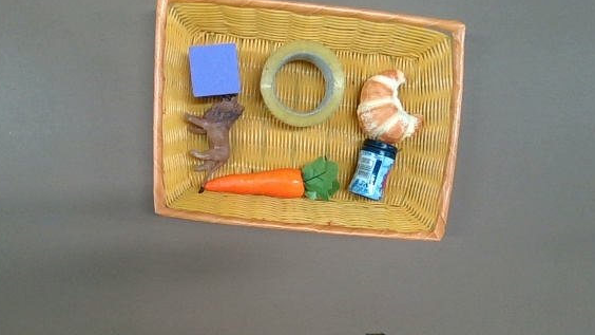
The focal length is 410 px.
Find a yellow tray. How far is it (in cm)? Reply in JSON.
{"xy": [370, 40], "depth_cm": 54.9}
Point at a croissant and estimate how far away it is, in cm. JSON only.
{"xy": [387, 123], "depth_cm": 54.6}
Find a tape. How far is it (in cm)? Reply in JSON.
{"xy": [314, 53], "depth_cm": 52.6}
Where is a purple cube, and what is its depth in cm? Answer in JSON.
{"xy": [213, 63], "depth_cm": 50.8}
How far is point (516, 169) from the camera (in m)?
0.607
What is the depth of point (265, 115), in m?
0.583
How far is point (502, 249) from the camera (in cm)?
62.0
